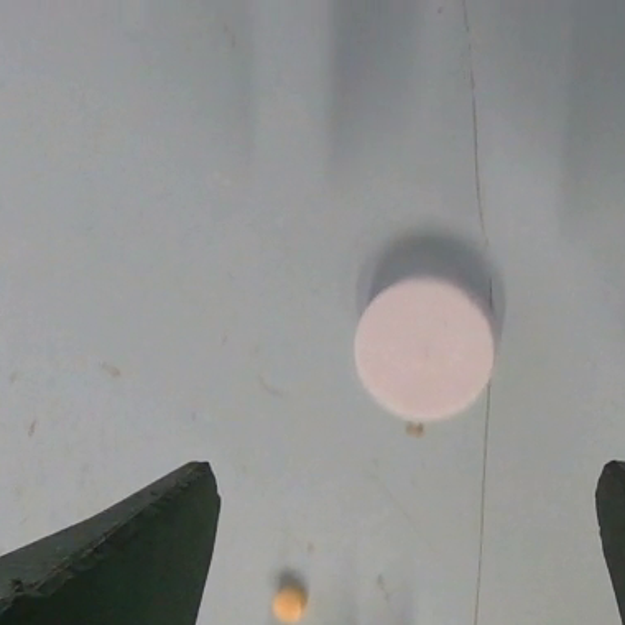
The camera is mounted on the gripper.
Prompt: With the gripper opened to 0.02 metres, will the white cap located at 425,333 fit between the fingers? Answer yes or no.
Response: no

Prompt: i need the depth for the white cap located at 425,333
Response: roughly 19.4 centimetres

